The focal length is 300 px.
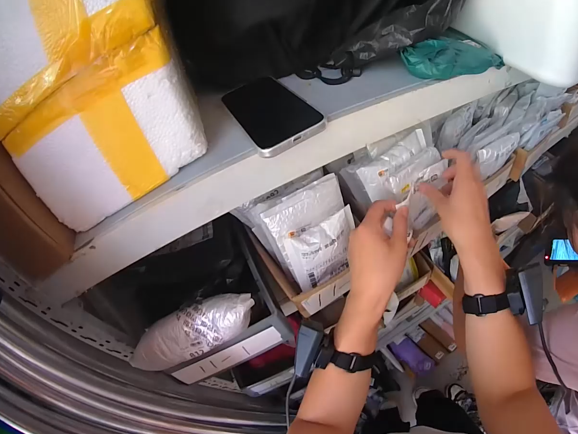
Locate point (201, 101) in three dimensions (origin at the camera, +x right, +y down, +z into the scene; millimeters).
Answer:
(-119, -143, 348)

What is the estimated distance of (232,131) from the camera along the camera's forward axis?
11.51 inches

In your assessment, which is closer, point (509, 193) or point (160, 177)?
point (160, 177)

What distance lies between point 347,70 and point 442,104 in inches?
4.96

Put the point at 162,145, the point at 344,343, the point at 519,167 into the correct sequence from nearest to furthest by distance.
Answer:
1. the point at 162,145
2. the point at 344,343
3. the point at 519,167

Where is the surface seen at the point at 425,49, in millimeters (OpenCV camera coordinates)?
(138, -182, 255)

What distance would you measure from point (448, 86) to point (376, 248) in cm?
21.8

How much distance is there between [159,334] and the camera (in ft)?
1.15

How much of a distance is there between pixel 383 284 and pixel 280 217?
0.516ft

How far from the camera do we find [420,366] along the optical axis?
111.8 centimetres

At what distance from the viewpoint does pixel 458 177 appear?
323mm

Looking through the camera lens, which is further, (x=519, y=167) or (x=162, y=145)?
(x=519, y=167)

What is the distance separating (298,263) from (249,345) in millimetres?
147

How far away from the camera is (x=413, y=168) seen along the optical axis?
1.260ft

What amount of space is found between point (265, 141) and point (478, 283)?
0.921ft

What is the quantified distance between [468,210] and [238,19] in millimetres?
348

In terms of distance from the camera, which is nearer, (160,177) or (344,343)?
(160,177)

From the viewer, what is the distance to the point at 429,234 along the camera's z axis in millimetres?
429

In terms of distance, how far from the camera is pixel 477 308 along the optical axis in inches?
11.01

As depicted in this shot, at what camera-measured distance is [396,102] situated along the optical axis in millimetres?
283

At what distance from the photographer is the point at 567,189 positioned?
0.943 feet

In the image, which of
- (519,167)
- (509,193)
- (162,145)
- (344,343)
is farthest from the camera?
(509,193)

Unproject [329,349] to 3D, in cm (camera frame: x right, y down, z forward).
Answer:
(4.1, 15.7, 32.3)
